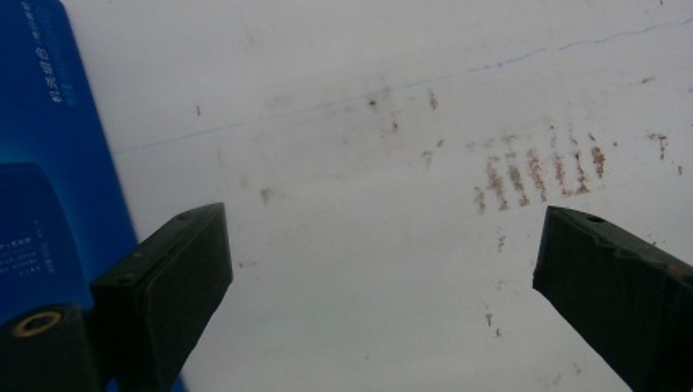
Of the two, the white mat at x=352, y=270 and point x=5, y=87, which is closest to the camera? point x=5, y=87
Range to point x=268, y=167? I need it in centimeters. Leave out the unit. 19.5
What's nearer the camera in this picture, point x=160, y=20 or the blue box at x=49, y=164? blue box at x=49, y=164
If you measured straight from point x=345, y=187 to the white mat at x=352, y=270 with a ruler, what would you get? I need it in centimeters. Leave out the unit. 4.7
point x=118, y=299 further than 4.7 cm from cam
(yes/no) Yes.
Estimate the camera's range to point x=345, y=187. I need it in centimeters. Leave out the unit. 19.5
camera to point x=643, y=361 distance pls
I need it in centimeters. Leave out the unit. 6.2
